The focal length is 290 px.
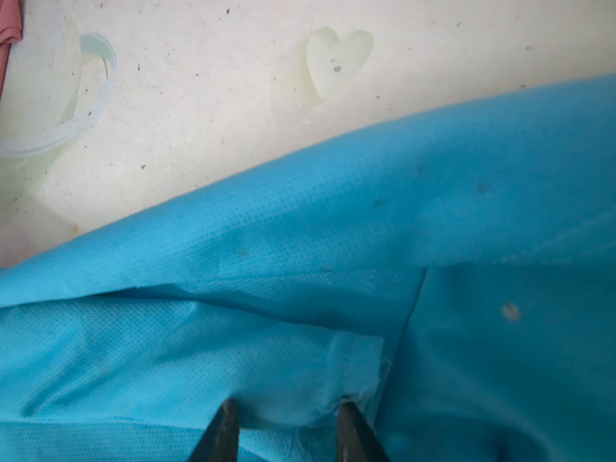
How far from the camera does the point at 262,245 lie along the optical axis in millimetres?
85

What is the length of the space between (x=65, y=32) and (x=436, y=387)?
33.6 cm

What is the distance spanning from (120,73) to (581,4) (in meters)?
0.244

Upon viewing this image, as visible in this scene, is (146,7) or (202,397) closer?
(202,397)

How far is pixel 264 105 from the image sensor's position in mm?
156

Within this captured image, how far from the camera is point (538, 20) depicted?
0.402 ft

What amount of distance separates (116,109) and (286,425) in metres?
0.213

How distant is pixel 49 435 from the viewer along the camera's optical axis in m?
0.106

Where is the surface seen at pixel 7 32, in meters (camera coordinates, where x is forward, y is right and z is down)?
(0.243, -0.262, -0.162)

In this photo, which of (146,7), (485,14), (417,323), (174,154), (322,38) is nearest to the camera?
(417,323)

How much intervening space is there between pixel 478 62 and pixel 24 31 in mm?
356

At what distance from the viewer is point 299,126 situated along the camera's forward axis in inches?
5.82

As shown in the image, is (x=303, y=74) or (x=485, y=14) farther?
(x=303, y=74)

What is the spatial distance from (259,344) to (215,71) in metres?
0.149

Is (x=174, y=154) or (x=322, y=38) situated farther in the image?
(x=174, y=154)

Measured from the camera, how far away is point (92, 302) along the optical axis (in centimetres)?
10.9

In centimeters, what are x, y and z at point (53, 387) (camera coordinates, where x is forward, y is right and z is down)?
(10.7, -10.4, 5.9)

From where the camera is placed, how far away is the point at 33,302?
105 mm

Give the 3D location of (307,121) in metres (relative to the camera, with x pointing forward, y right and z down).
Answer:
(0.147, -0.001, -0.050)

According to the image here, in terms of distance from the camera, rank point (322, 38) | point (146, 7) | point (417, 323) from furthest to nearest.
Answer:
point (146, 7)
point (322, 38)
point (417, 323)

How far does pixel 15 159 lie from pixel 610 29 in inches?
14.47

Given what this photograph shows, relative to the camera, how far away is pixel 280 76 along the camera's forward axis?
0.512 feet

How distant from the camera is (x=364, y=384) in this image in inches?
3.55
